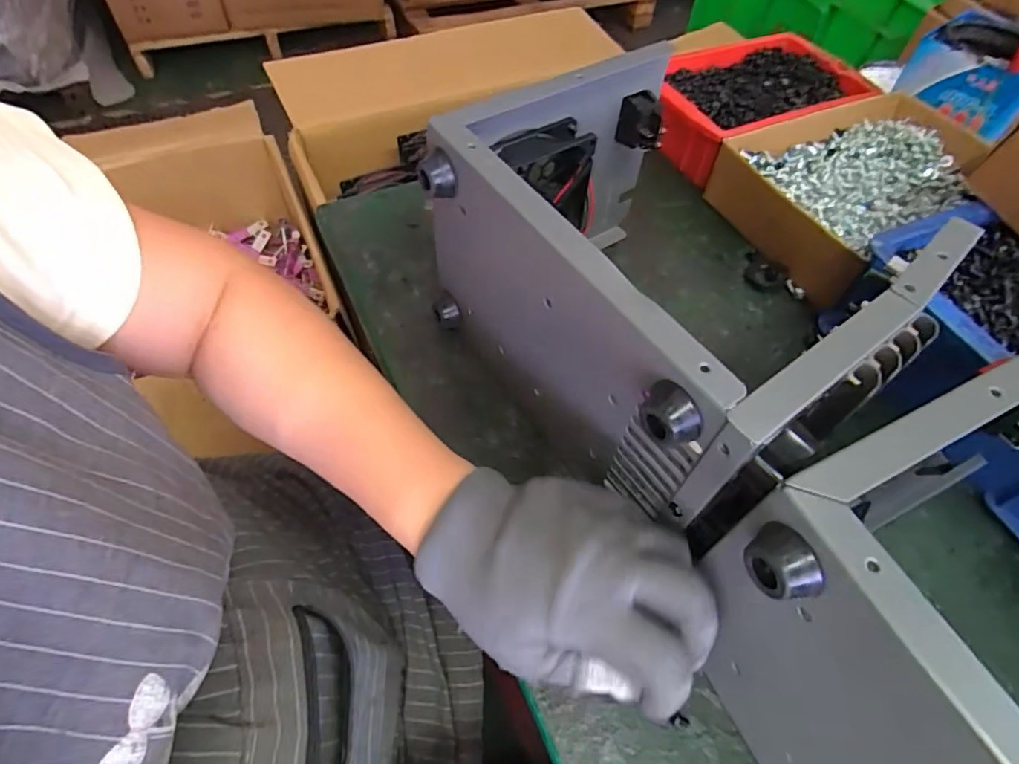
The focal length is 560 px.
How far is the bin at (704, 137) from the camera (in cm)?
54.1
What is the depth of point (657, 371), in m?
0.256
